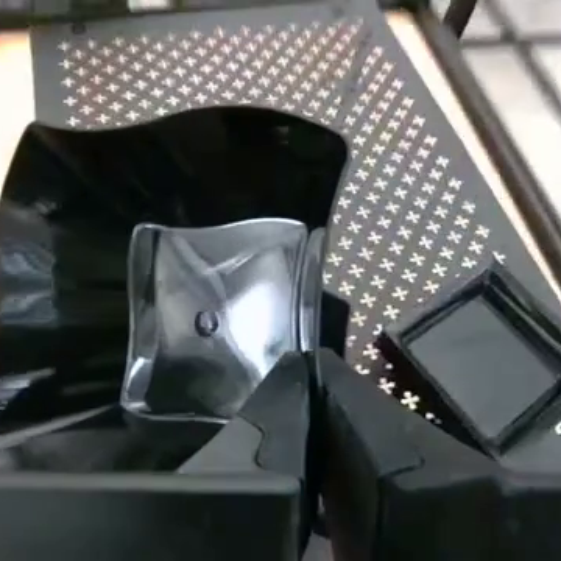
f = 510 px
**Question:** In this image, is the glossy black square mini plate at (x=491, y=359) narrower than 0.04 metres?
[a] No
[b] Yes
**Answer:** [a] No

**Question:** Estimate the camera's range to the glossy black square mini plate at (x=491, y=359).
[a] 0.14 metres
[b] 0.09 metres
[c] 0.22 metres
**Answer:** [c] 0.22 metres

